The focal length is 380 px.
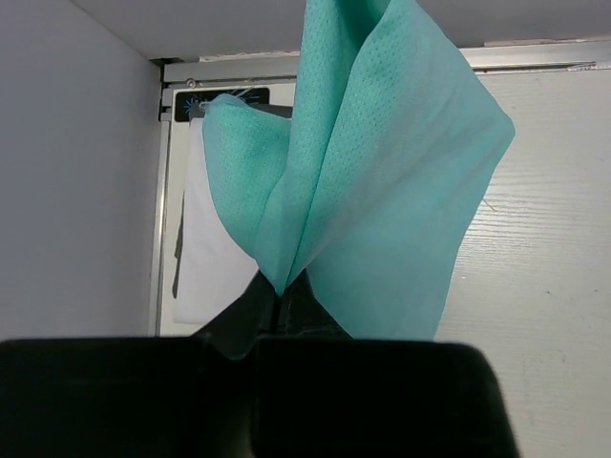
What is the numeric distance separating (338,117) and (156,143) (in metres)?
0.387

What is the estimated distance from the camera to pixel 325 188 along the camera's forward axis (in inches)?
4.75

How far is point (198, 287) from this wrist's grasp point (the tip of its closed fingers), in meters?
0.221

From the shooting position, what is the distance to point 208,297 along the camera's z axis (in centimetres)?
34.7

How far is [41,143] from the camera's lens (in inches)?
12.37

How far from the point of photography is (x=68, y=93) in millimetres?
337

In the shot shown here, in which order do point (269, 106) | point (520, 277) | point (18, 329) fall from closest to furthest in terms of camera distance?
1. point (18, 329)
2. point (520, 277)
3. point (269, 106)

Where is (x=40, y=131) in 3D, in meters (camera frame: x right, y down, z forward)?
(-0.217, -0.086, 0.313)

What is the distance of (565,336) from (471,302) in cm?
8.2

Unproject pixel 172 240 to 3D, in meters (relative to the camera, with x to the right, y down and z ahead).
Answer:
(-0.141, 0.009, 0.418)

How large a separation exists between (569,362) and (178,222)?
0.401m

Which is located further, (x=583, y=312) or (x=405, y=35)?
(x=583, y=312)

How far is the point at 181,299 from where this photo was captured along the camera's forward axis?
0.354m

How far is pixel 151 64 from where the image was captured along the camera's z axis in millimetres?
448

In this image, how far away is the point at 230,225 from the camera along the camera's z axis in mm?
124

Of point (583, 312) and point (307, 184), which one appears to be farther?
point (583, 312)

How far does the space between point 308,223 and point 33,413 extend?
97mm

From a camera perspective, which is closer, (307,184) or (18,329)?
(307,184)

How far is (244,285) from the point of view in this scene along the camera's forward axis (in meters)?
0.338

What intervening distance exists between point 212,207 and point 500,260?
26.8cm

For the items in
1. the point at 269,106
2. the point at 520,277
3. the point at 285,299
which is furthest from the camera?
the point at 269,106

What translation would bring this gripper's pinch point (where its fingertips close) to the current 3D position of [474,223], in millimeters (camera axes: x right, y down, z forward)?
(168, -25, 196)

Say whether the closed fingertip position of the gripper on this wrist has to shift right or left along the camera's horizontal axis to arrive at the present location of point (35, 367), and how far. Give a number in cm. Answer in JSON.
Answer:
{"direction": "left", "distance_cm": 1.8}

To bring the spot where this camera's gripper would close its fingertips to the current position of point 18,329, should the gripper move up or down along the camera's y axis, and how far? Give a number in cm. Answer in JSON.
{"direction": "down", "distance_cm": 6.3}

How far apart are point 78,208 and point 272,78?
0.238 metres

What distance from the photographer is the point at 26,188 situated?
304 mm

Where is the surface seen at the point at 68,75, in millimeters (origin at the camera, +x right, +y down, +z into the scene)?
(-209, -142, 336)
